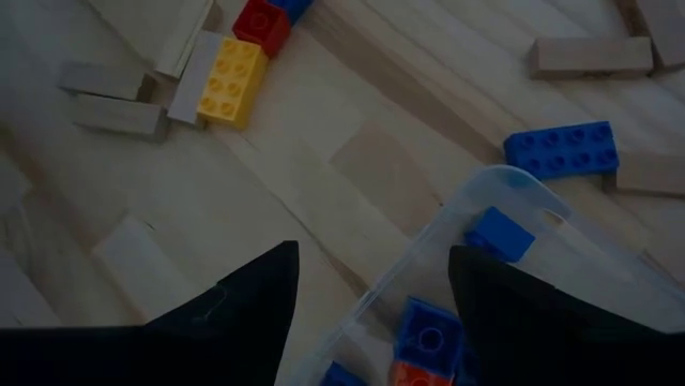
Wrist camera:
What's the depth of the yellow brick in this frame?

The camera is separated from the yellow brick by 10 in.

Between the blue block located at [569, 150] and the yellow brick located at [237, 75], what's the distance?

A string stretched from the blue block located at [569, 150] to the yellow brick located at [237, 75] would measure 9 in.

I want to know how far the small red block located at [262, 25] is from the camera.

Along the camera's viewing axis, the small red block located at [262, 25] is 10 in out.

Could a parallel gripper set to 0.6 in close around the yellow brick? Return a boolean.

False

